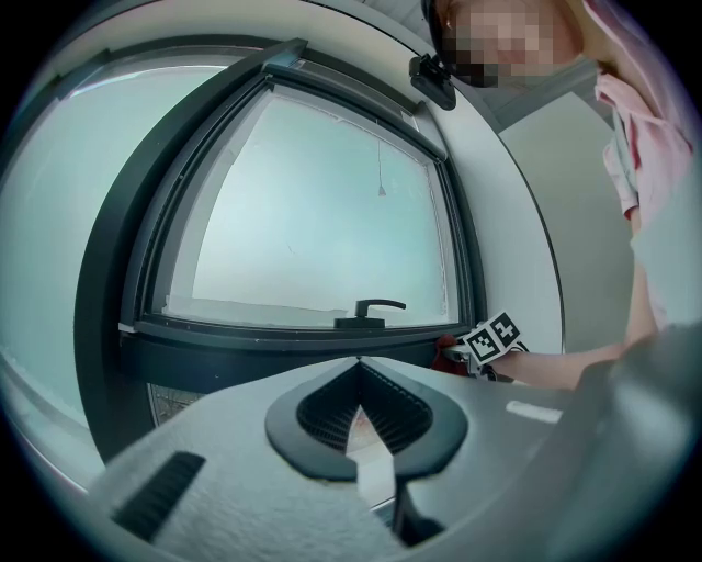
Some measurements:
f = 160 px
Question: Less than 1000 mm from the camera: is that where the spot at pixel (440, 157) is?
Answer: Yes.

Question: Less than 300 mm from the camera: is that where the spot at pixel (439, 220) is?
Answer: No.

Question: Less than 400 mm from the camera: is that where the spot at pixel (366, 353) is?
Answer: Yes.

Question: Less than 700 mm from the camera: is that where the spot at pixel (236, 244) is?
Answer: Yes.

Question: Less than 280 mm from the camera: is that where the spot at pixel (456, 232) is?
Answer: No.

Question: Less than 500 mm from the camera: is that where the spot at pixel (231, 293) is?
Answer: Yes.

